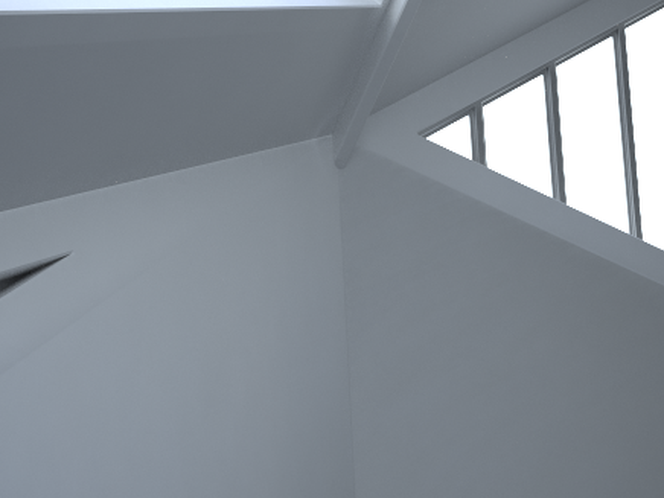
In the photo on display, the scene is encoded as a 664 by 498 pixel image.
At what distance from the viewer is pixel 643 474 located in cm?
1839

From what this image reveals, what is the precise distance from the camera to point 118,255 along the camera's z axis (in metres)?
12.2

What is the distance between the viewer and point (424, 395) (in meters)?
17.2

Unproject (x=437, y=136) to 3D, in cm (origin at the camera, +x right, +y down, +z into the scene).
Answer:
(146, -155, 1871)

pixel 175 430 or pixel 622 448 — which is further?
pixel 622 448

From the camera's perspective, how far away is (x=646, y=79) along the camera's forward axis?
2042 centimetres

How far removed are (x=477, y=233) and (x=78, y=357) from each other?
789 centimetres

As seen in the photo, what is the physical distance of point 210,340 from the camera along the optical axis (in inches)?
533

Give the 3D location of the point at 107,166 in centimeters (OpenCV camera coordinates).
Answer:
(-202, -74, 1215)

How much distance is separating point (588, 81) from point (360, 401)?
6.37 m

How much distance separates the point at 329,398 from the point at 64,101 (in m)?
6.60

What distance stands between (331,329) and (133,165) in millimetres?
4633

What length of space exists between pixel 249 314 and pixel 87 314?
3143mm

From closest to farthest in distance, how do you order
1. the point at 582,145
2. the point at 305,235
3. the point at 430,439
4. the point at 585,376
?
the point at 305,235, the point at 430,439, the point at 585,376, the point at 582,145

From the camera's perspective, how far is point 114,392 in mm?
11758

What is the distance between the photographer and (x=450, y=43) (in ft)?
57.7

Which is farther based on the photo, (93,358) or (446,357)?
(446,357)

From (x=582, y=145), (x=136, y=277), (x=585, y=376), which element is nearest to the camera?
(x=136, y=277)

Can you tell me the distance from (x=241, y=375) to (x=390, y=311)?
11.8 ft

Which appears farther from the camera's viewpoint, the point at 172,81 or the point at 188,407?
the point at 188,407

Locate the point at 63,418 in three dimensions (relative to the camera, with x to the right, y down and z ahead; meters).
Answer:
(-2.20, 1.39, 10.98)

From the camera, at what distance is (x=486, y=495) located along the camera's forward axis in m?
17.3

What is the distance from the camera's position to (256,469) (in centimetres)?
1414
